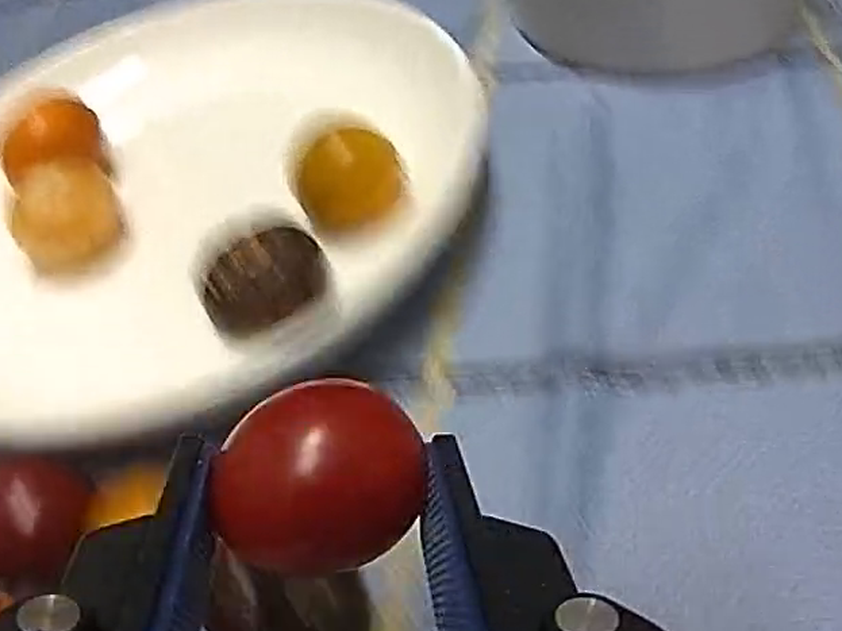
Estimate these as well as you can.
Camera directions only: what left/right, up/down and forward/back move takes the white plate at (206, 95) to the red tomato at (318, 478)?
=> Right by 5.3 cm, then down by 10.3 cm, then back by 27.2 cm
I need to know whether the red tomato at (318, 478) is narrow enough for fingers that open to 5.2 cm. Is it? Answer yes or no.
=> Yes
